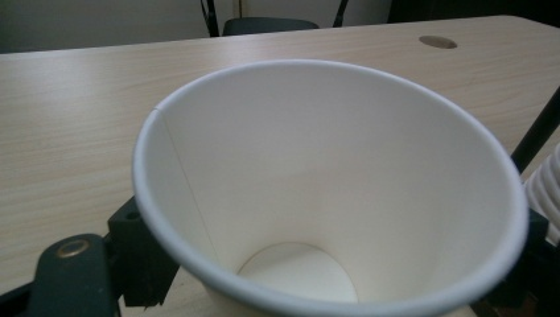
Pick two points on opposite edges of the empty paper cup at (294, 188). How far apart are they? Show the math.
True span ≈ 7.8 cm
Edge pixels: (135, 188), (522, 188)
Span in the image = 522 - 135 = 387 px
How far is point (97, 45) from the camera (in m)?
1.220
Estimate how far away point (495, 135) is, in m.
0.225
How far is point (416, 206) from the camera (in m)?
0.088
